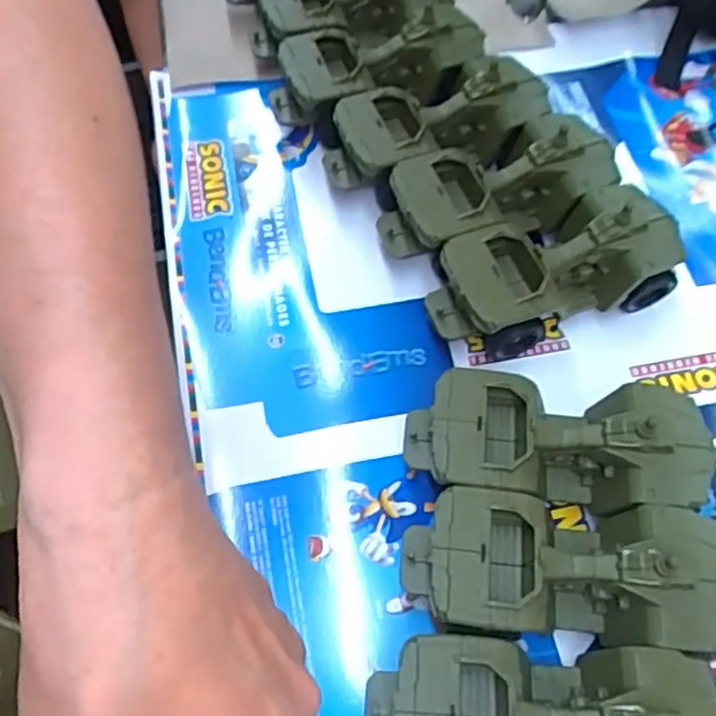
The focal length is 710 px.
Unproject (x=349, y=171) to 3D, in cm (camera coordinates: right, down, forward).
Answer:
(-0.7, -15.6, 59.2)

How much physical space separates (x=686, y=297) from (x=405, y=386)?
0.775 feet

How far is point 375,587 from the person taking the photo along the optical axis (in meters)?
0.461

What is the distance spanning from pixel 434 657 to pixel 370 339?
242 mm

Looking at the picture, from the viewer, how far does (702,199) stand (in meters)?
0.610

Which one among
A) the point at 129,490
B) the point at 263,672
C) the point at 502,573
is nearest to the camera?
the point at 129,490

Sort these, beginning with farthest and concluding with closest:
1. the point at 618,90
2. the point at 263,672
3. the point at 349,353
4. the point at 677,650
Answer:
the point at 618,90 > the point at 349,353 > the point at 677,650 > the point at 263,672

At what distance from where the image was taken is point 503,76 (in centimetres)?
56.4

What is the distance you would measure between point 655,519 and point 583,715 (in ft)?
0.387

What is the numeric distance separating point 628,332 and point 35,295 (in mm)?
476

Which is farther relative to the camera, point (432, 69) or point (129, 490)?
point (432, 69)

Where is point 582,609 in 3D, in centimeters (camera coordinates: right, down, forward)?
(13.6, 15.3, 43.1)

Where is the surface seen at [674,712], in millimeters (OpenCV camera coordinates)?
(161, 180, 361)

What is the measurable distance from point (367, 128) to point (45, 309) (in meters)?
0.428

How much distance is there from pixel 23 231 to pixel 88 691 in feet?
0.353

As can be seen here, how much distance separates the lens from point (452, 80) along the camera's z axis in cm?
59.4

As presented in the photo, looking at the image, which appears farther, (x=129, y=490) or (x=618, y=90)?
(x=618, y=90)

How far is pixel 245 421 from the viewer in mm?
514

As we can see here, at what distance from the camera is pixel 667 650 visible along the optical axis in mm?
383

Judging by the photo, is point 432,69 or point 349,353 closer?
point 349,353

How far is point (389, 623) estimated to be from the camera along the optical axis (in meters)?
0.451

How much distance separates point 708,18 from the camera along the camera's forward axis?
2.272 ft

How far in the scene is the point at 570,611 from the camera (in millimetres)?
432
